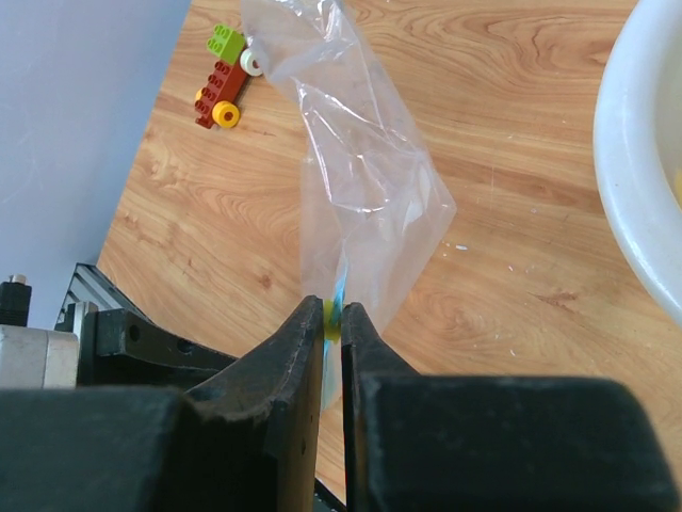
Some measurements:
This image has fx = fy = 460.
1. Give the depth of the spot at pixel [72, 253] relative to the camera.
about 27 inches
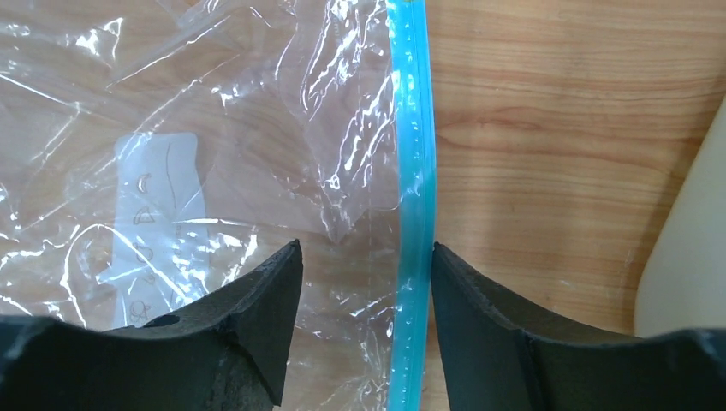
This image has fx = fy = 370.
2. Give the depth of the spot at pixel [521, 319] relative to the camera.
about 3 inches
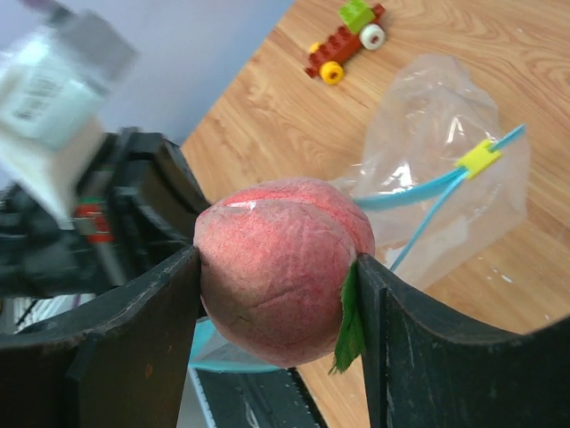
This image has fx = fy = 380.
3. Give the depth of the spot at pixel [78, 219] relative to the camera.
about 6 inches
